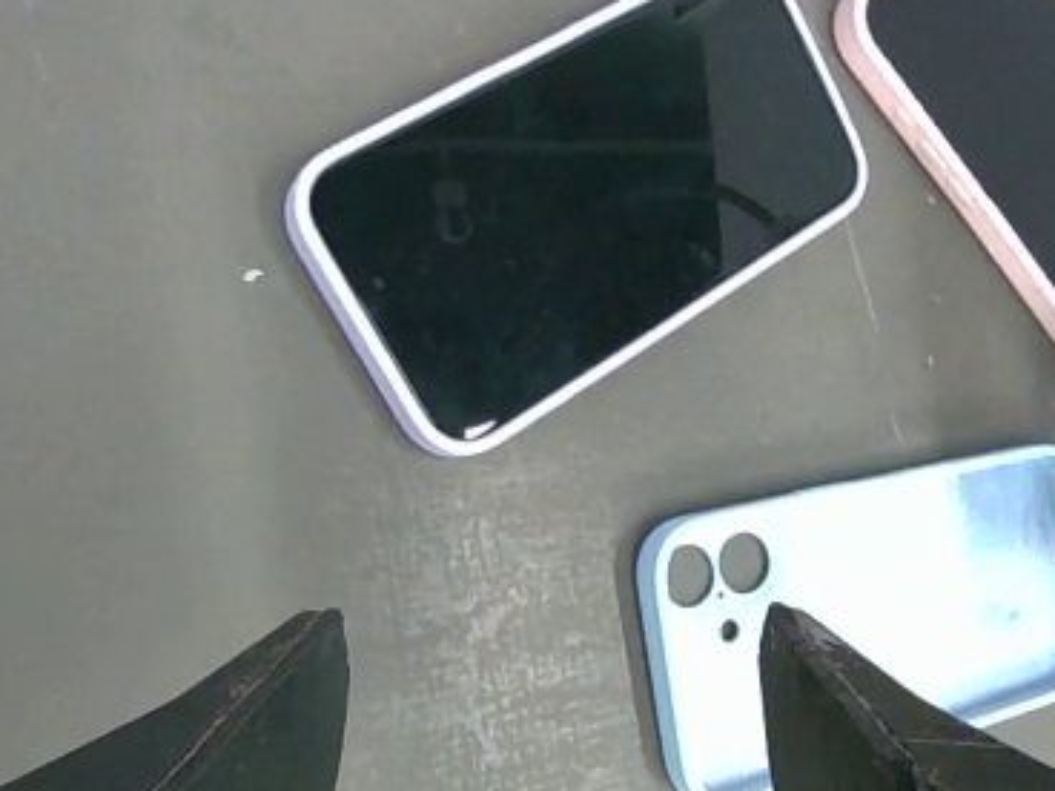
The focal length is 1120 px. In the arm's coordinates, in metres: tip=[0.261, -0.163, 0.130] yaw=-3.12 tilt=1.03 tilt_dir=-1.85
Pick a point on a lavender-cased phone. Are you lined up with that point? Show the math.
Lavender-cased phone: at (583, 193)
Where the gripper would land, going straight down: (335, 621)
Error right in the picture ≈ 0.055 m
Error up in the picture ≈ 0.103 m
Picture right, in the arm's axes = (cos(yaw), sin(yaw)) = (cos(-3.12), sin(-3.12)) = (-1.000, -0.022)
Picture up, in the arm's axes = (-sin(yaw), cos(yaw)) = (0.022, -1.000)
Move = error right · picture right + error up · picture up = 0.055 · (-1.000, -0.022) + 0.103 · (0.022, -1.000) = (-0.053, -0.104) m
Target = tip + move = (0.261, -0.163) + (-0.053, -0.104) = (0.208, -0.267) m
Length of the move = √((-0.053)² + (-0.104)²) = 0.117 m
Lined up (within 0.02 m)? 0.117 ≥ 0.02, so no
